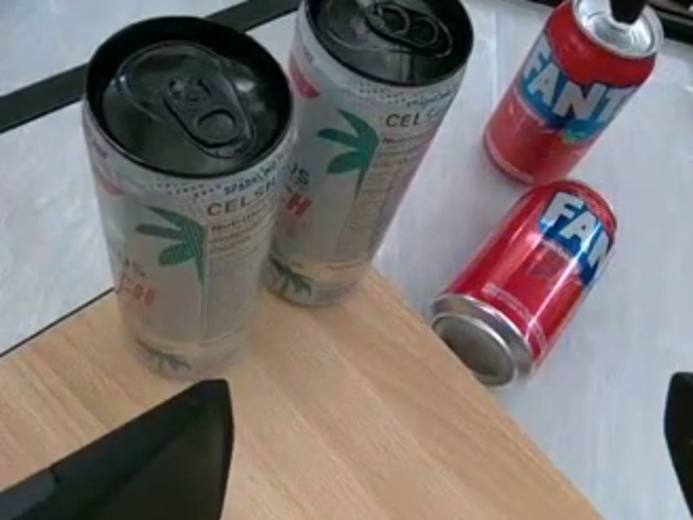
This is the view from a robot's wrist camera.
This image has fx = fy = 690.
Query: How should the gripper move sideways to line up with the red strawberry soda can located at <503, 309>: to the left or to the right?
Result: right
Query: With the black-topped can located at <189, 104> as the fixed target, is the dark lid located at <391, 24> moved down or up in the image?
Result: down
Query: hey, quick one: if someone slid the dark lid located at <391, 24> over to the red strawberry soda can located at <503, 309>, would it be getting closer to the camera or farther from it?
Result: farther
Query: In the image, should the dark lid located at <391, 24> move up or down to reach the red strawberry soda can located at <503, 309>?
Result: down
Query: Judging by the photo, is the red strawberry soda can located at <503, 309> more to the left or more to the right than the dark lid located at <391, 24>?
Result: right
Query: Compared with the dark lid located at <391, 24>, is the black-topped can located at <189, 104> on the right or the left in the picture?
Result: left
